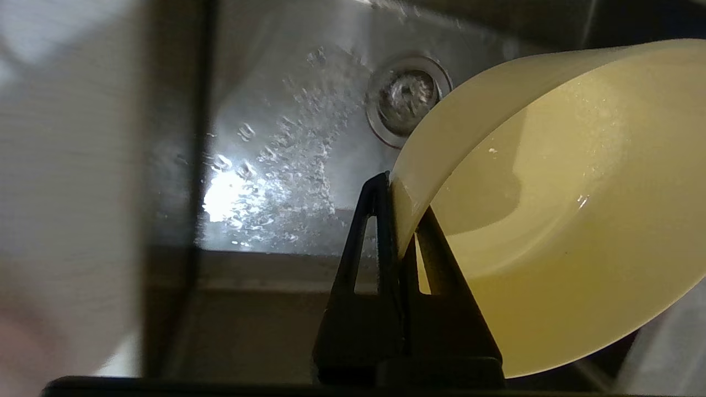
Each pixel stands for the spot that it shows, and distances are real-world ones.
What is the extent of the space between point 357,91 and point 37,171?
1.086 feet

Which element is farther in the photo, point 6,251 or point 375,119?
point 375,119

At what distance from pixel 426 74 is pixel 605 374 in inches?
16.67

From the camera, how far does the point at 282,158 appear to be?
0.440 meters

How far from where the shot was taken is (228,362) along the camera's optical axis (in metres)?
0.371

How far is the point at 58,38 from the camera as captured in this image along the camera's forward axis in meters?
0.171

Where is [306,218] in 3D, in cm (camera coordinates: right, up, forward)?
(-6.3, -1.9, 47.2)

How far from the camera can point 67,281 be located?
0.199 metres

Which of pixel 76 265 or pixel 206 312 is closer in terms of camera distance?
pixel 76 265

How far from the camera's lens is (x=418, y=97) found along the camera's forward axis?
46.5cm

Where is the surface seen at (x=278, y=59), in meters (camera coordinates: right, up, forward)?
(-0.086, 0.164, 0.404)

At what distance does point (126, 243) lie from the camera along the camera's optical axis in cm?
20.3

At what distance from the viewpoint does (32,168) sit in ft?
0.588

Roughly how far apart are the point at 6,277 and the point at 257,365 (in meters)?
0.242

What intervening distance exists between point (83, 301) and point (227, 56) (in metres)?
0.284

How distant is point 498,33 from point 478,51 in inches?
1.32

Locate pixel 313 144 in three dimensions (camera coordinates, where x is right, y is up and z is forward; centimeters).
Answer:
(-5.1, 7.3, 44.5)

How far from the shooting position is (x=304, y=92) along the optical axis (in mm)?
423

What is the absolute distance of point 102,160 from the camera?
19.0 centimetres

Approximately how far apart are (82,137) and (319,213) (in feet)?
1.015

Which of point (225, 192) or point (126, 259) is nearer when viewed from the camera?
point (126, 259)
